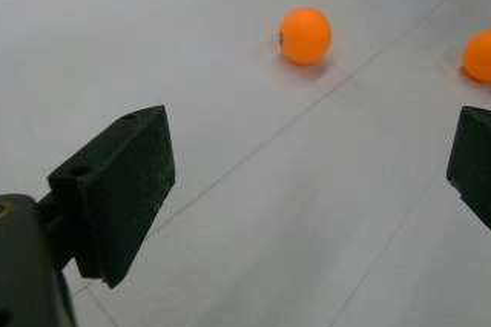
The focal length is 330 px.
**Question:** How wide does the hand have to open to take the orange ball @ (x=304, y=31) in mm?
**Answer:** ~37 mm

